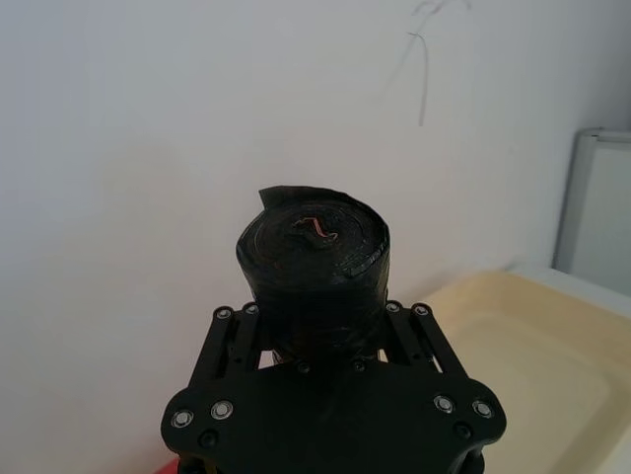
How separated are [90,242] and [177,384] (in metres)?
0.17

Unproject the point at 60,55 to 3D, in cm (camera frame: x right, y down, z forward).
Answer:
(-16.9, -12.2, 25.6)

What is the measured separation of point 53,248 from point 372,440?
305 millimetres

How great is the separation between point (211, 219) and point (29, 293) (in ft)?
0.51

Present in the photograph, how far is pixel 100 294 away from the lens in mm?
330

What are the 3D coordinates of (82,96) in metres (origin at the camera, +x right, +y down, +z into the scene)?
(-0.164, -0.101, 0.272)

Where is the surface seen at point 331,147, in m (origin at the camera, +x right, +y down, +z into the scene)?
(0.018, -0.097, 0.416)

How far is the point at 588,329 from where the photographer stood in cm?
53.5

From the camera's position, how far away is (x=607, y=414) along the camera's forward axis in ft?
1.44

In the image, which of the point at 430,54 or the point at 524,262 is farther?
the point at 524,262

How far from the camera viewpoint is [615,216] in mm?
703

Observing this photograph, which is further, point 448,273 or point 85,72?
point 448,273

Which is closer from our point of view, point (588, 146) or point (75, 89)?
point (75, 89)

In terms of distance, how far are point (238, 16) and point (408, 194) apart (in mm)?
298

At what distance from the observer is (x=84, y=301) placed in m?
0.32

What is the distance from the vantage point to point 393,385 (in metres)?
0.11

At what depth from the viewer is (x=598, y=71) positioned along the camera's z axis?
2.164 feet

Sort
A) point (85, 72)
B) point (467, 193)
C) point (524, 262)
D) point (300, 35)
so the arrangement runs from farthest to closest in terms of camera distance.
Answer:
point (524, 262) → point (467, 193) → point (300, 35) → point (85, 72)

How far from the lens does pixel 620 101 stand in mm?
742

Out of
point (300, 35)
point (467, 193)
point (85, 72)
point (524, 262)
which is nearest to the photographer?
point (85, 72)

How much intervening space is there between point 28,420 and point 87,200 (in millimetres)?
194

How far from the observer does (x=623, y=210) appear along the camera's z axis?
69.3 cm

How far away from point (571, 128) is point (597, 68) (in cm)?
10.5
